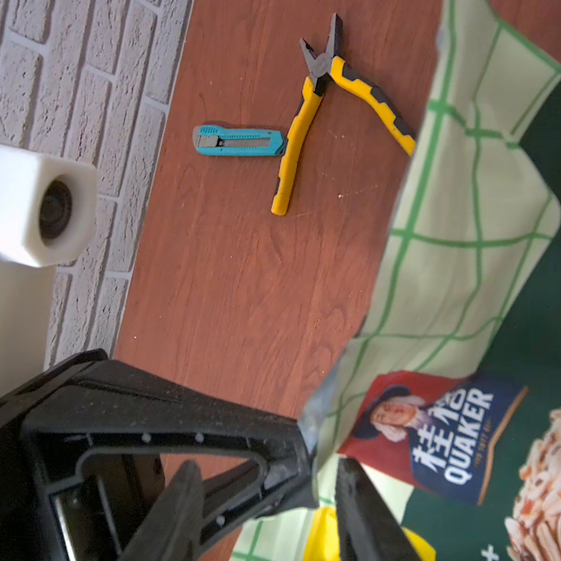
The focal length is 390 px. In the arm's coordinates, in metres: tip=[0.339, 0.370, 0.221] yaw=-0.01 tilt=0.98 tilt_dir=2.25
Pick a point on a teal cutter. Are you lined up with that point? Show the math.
Teal cutter: at (217, 142)
Spot straight below the gripper: (501, 412)
Error right in the image ≈ -0.264 m
Error up in the image ≈ 0.264 m
Image right, in the arm's axes = (cos(yaw), sin(yaw)) = (cos(-0.01), sin(-0.01)) = (1.000, -0.010)
Image up, in the arm's axes = (-sin(yaw), cos(yaw)) = (0.010, 1.000)
Move = error right · image right + error up · image up = -0.264 · (1.000, -0.010) + 0.264 · (0.010, 1.000) = (-0.261, 0.267) m
New position = tip + move = (0.339, 0.370) + (-0.261, 0.267) = (0.078, 0.637) m
Length of the move = √((-0.261)² + 0.267²) = 0.373 m
Lined up (within 0.02 m)? 0.373 ≥ 0.02, so no
